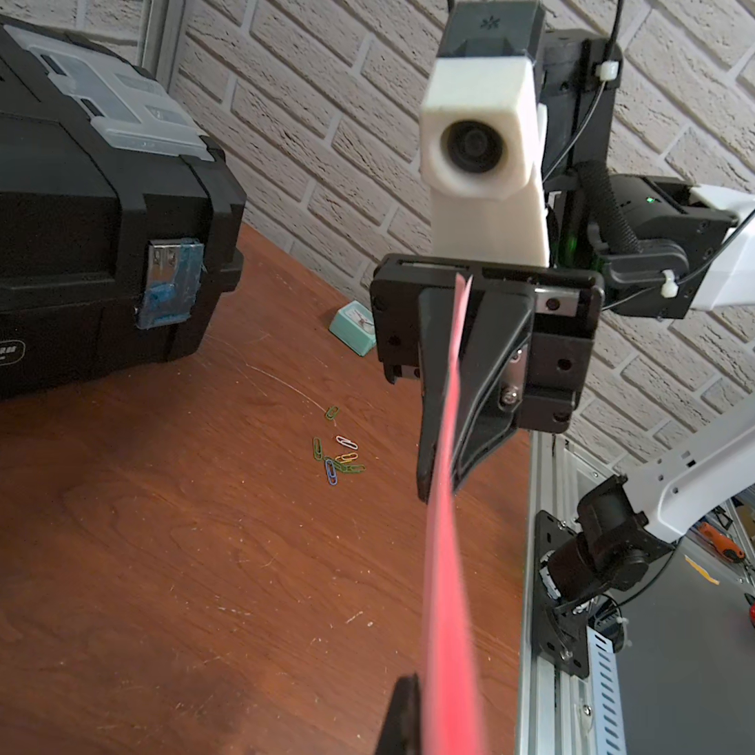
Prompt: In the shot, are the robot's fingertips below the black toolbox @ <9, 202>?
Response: yes

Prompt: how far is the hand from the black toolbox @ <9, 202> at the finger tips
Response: 32.6 cm

